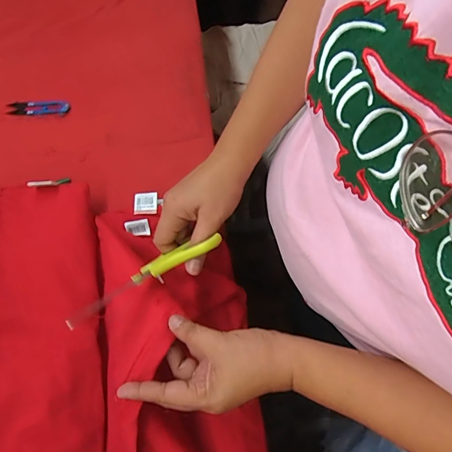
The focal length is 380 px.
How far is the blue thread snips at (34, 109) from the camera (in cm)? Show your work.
Endpoints: (7, 109), (71, 107)
Real size ≈ 10.3 cm
Size in pixels = √((71 - 7)² + (109 - 107)²) = 64 px
Depth = focal length · real size / size in pixels = 380 · 10.3 / 64 = 61.2 cm
